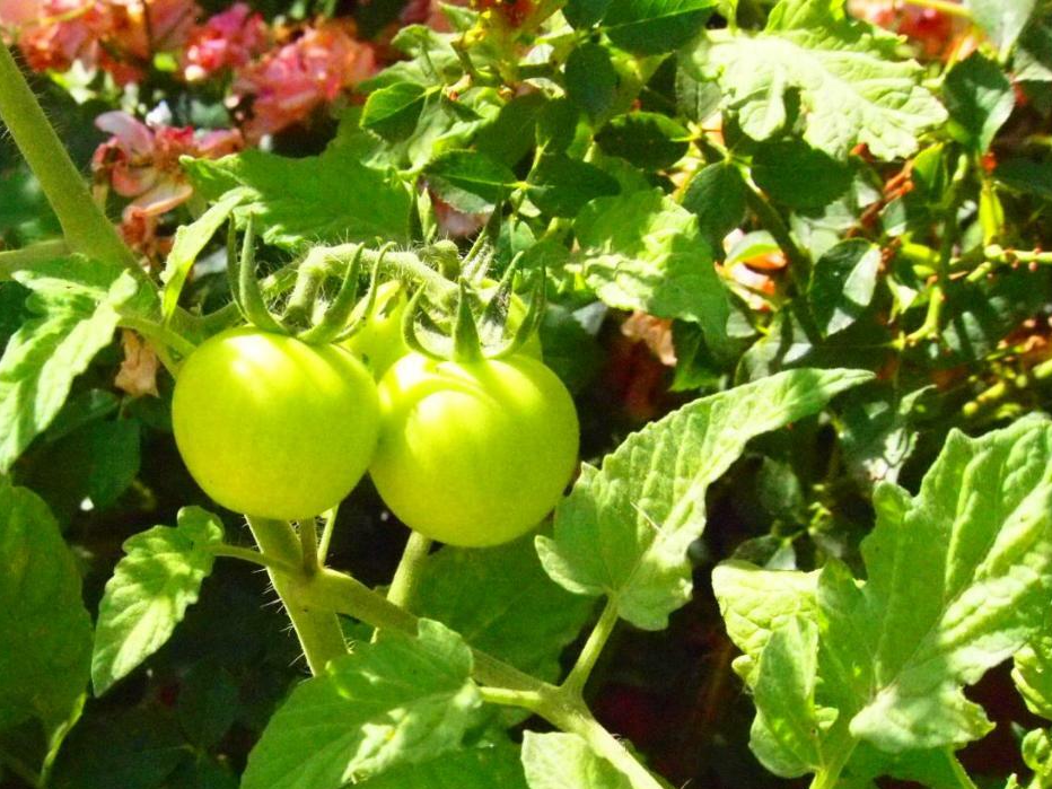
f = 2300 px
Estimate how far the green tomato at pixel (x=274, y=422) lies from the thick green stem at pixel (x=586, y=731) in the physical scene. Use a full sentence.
The green tomato at pixel (x=274, y=422) lies at a distance from the thick green stem at pixel (x=586, y=731) of about 7.8 cm.
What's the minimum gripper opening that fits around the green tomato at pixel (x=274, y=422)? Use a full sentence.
The green tomato at pixel (x=274, y=422) is roughly 3.4 cm across.
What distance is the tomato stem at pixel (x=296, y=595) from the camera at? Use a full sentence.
The z-distance from the camera to the tomato stem at pixel (x=296, y=595) is 42.8 cm.
